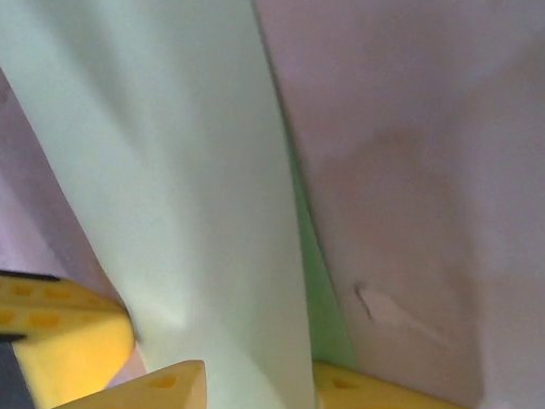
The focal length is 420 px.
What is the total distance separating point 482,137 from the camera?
0.054 metres

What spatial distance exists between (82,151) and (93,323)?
0.055m

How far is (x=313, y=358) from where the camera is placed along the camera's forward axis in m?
0.089

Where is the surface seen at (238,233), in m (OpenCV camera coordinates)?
(-0.007, 0.006, 0.091)

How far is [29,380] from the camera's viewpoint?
0.114m

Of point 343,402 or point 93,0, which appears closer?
point 343,402

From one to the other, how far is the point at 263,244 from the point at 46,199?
11.8 centimetres

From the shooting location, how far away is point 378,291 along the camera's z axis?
72mm

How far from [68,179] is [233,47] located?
0.096m

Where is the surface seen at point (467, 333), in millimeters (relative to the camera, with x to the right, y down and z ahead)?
(29, 19, 64)

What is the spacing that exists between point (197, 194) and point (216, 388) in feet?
0.200

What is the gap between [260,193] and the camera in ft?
0.272

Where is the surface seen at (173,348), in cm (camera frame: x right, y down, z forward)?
(-3.1, 4.6, 13.0)

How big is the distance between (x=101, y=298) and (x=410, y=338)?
0.390ft

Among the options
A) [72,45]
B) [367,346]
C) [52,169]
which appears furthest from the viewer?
[52,169]

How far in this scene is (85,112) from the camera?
11.9cm

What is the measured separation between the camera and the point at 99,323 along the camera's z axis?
0.437 feet

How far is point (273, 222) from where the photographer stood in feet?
0.273

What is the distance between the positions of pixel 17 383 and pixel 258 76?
108mm

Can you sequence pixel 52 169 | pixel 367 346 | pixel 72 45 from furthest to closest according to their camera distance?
1. pixel 52 169
2. pixel 72 45
3. pixel 367 346

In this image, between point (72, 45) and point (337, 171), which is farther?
point (72, 45)

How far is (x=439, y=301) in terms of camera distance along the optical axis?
6.5cm
